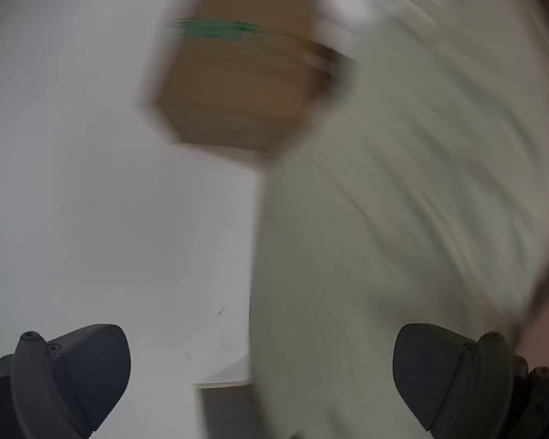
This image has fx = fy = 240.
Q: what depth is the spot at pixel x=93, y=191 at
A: 1004 millimetres
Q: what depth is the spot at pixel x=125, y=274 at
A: 1110 millimetres
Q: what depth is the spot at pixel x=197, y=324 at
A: 1268 millimetres
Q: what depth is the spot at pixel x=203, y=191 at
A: 1192 millimetres
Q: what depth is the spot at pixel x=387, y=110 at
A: 309 millimetres
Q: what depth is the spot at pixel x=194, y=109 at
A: 579 millimetres
